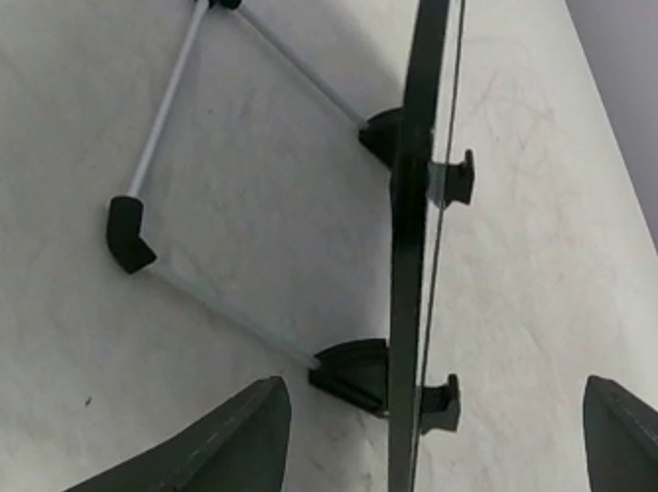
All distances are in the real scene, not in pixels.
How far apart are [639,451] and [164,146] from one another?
9.17 inches

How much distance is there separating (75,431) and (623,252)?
600mm

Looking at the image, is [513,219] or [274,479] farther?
[513,219]

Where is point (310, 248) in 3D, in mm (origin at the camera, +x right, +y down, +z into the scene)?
(-7, 2, 344)

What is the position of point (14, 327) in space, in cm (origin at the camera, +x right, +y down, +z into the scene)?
(-8.7, 2.3, 22.8)

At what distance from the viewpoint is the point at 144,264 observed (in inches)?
10.37

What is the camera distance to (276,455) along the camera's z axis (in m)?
0.139

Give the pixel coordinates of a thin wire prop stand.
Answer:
(172, 119)

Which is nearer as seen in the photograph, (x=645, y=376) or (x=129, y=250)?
(x=129, y=250)

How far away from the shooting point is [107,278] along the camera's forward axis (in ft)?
0.846

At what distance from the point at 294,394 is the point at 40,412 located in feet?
0.337

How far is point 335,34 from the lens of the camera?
1.413 ft

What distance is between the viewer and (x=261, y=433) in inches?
5.01

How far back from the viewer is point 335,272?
1.153 feet

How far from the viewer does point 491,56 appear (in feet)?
2.023

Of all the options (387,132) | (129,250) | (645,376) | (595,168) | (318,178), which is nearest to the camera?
(129,250)

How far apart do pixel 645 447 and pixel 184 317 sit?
0.652 ft

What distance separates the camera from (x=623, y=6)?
2.887 feet
